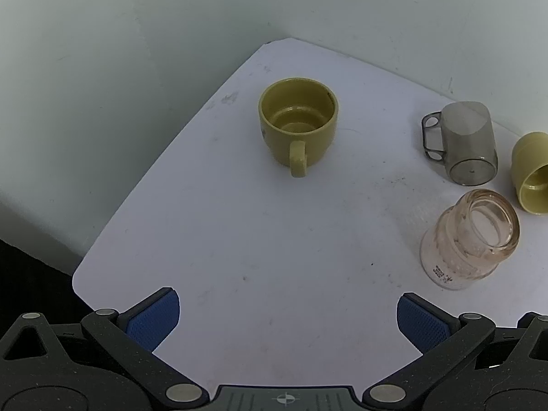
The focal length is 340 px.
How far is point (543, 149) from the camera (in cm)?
32.5
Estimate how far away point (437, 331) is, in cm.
10.1
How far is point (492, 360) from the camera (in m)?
0.080
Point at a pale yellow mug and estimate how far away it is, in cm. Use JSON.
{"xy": [298, 111], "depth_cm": 42.2}
